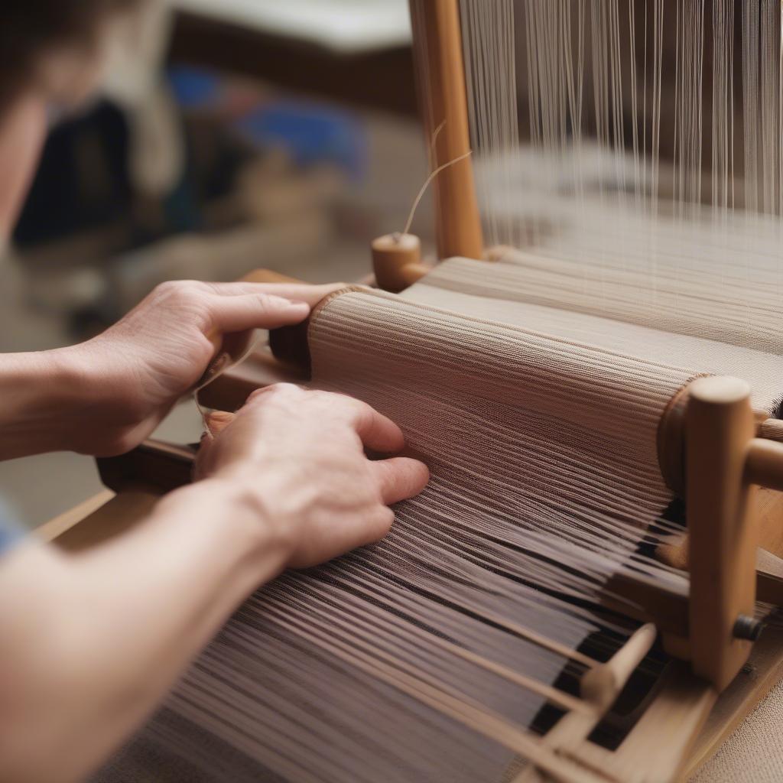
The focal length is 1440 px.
Question: How much distance separates the camera from the wooden peg at (719, 524)? Report lengths in centimeters.
Answer: 86.8

Question: Who's farther from the camera here, pixel (696, 649) or pixel (160, 648)?
Answer: pixel (696, 649)

Question: Distance of pixel (444, 485) from the lens? Report lengths in centimeters.
Answer: 102.6

Question: Quick one: depth of pixel (596, 274)? Report lengths in centimeters.
Answer: 122.2

Question: Judging from the image, how far is pixel (696, 649) from the wooden peg at (719, 524)? Report lengths in centimeters.
Answer: 9.1

